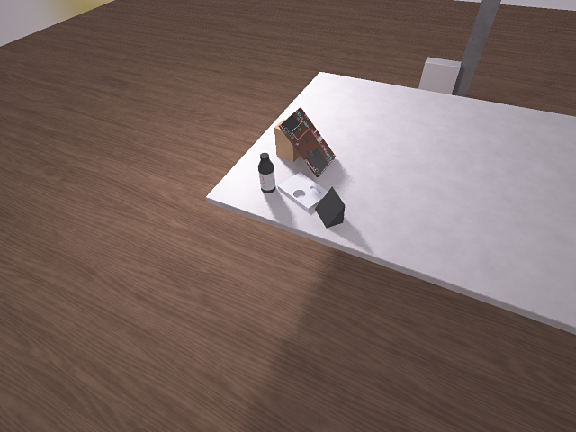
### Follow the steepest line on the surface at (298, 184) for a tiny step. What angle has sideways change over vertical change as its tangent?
90 degrees

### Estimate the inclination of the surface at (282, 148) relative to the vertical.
0 degrees

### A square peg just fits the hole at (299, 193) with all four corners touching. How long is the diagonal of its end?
4.2 centimetres

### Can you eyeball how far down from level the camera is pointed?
48 degrees

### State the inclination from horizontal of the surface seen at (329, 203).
54 degrees

